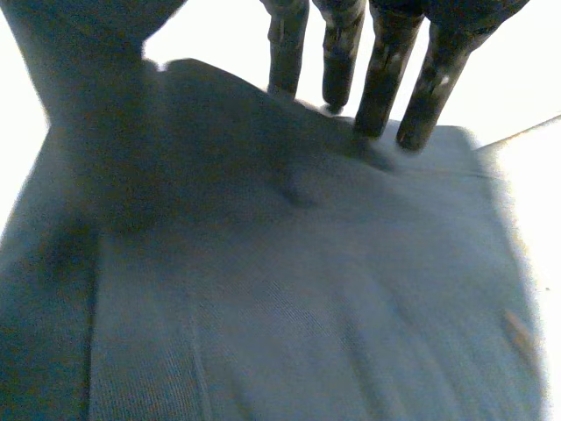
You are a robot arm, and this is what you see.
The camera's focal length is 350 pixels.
(1) Is the separation between the spot at pixel (459, 110) and the camera under 1200 millimeters?
Solution: yes
(2) What's the distance to the spot at pixel (541, 137) from the camera position (millimeters)? No need to be exact. Tell me briefly.
Solution: I'd say 740 millimeters.
(3) Checking: how far is the spot at pixel (496, 115) from my camera right now (millimeters)? No need to be exact. Tell me briefly.
Solution: The spot at pixel (496, 115) sits about 746 millimeters away.
(4) Tell me the distance between the spot at pixel (496, 115) and the spot at pixel (459, 110). In millimeters, please. No need to be exact. Tell me briefly.
Solution: Looks like 79 millimeters.
